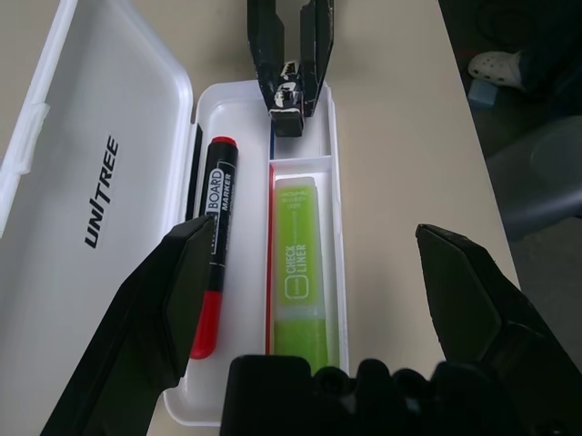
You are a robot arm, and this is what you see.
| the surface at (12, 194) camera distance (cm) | 12 |
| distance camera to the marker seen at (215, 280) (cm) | 18 |
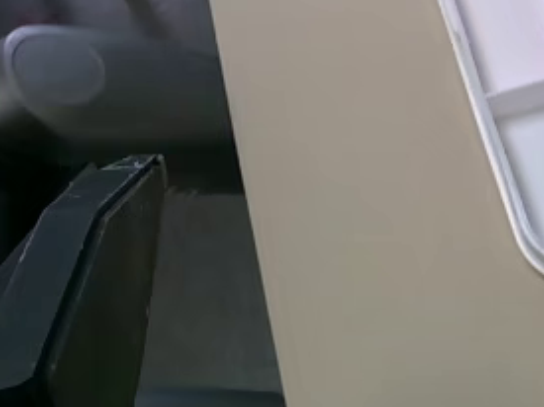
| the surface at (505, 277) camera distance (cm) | 24 |
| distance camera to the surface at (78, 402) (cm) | 9 |
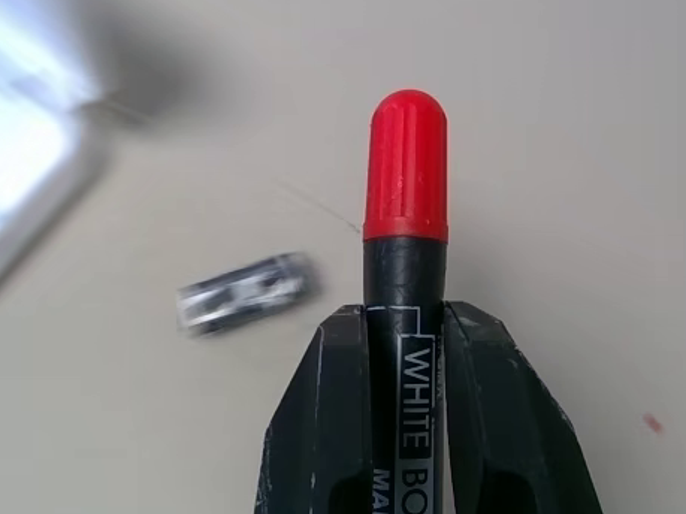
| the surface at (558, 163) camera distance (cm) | 24 |
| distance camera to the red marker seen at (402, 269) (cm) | 12 |
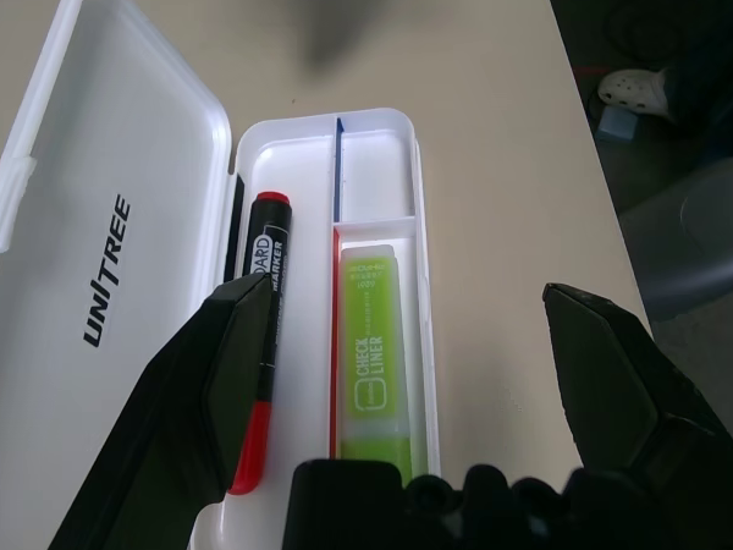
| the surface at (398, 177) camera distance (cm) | 23 |
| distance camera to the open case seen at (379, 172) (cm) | 23 |
